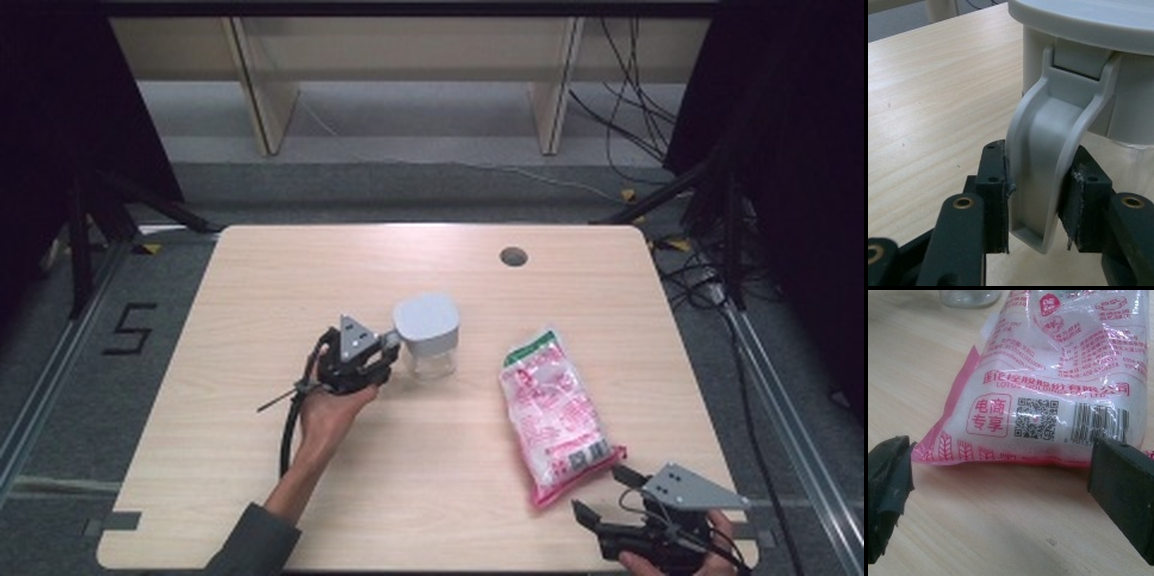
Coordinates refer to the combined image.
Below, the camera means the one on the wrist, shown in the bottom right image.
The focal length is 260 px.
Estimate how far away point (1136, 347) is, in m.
0.153
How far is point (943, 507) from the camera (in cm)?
15.7
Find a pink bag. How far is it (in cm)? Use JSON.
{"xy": [1057, 379], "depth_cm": 15.2}
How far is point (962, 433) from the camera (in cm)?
15.0
